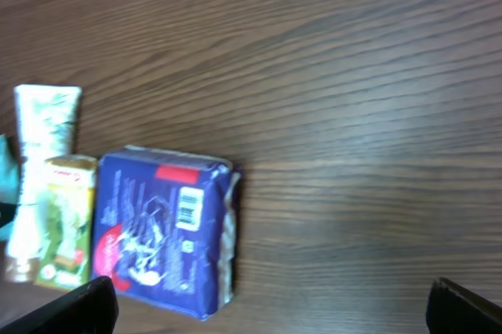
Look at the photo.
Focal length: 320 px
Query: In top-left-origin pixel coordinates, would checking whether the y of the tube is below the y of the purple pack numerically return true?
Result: yes
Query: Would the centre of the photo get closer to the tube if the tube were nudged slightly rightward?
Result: yes
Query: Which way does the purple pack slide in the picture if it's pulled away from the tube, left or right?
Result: right
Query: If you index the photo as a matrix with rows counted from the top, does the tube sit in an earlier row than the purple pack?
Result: yes
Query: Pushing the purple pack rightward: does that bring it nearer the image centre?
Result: yes
